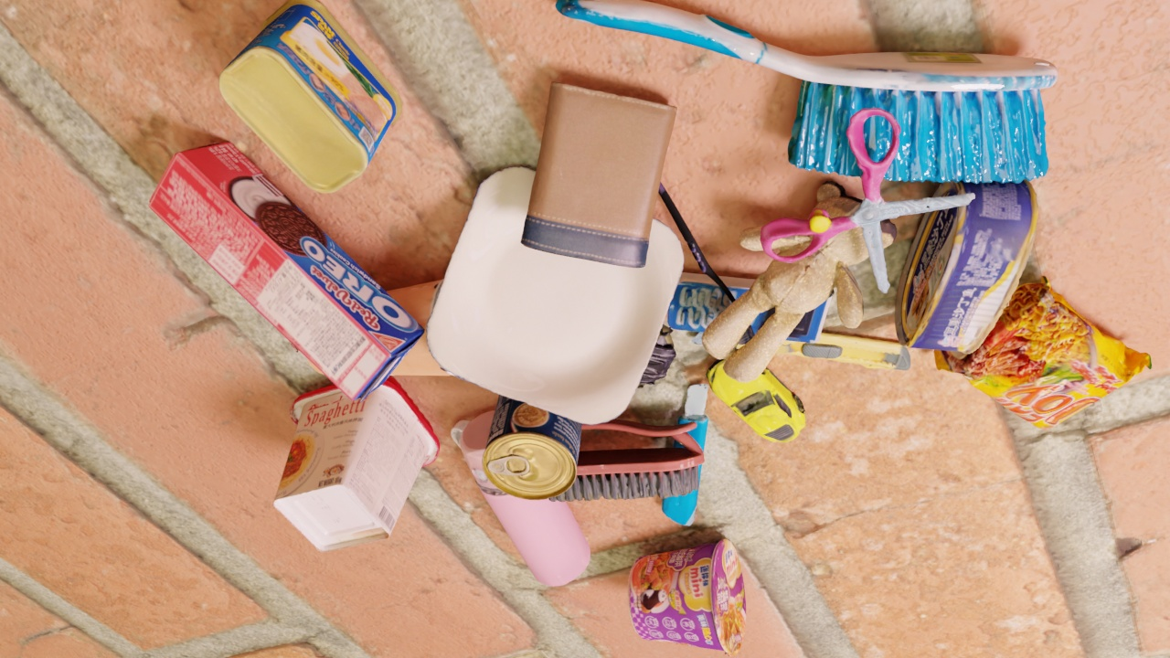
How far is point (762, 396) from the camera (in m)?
0.705
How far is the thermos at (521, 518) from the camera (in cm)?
80.9
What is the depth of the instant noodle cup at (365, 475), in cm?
74.4
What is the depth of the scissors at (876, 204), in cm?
53.7
